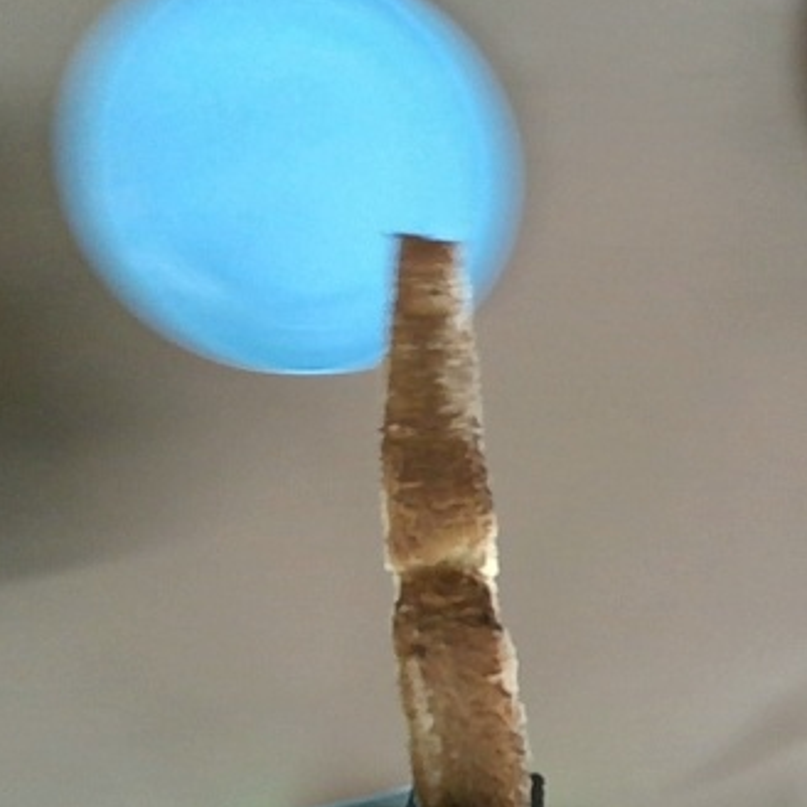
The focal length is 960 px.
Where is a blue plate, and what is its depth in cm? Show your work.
Pixel: (271, 111)
Endpoints: (60, 163), (520, 163)
Apparent size = 520 - 60 = 460 px
Real size ≈ 22.3 cm
Distance = focal length × real size / apparent size = 960 × 22.3 / 460 = 46.5 cm
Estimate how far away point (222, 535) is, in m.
0.573
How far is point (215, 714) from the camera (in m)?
0.642
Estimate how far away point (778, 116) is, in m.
0.504
